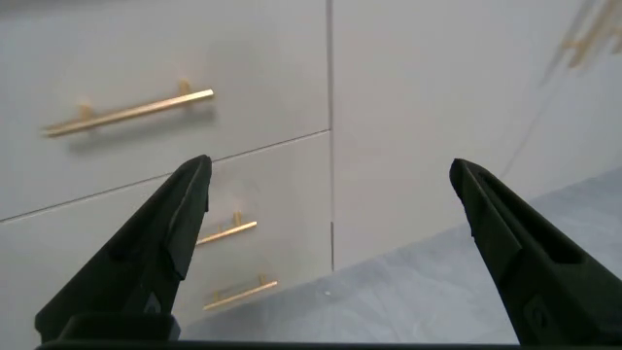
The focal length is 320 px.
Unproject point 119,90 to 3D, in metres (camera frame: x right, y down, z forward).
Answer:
(-0.189, -0.083, 0.315)

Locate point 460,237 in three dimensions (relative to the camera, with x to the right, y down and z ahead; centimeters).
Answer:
(46.7, 19.8, 97.4)

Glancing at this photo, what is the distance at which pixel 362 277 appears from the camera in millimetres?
906

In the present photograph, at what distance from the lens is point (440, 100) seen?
1.680 ft

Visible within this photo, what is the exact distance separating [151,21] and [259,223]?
334 mm

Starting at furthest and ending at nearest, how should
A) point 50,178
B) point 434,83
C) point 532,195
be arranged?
point 532,195 → point 434,83 → point 50,178

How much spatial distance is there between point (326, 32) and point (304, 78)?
58 mm

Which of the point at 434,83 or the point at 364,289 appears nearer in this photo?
the point at 434,83

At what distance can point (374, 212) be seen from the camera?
66.2 centimetres

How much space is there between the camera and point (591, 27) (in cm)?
52.1

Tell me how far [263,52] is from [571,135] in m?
0.81

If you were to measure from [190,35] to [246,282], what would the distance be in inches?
19.09

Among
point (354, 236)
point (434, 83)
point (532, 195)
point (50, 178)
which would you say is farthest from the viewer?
point (532, 195)

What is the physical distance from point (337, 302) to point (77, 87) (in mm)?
771

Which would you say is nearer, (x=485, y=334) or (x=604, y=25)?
(x=604, y=25)

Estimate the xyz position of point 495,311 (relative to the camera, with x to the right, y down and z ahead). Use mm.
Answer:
(492, 364, 829)

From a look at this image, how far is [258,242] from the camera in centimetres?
56.3

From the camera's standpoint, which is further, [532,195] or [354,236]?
[532,195]

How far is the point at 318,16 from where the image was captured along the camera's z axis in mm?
346

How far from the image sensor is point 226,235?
1.679ft

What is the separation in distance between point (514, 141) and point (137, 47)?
729 mm

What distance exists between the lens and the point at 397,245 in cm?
82.2

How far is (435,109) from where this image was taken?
1.712 feet
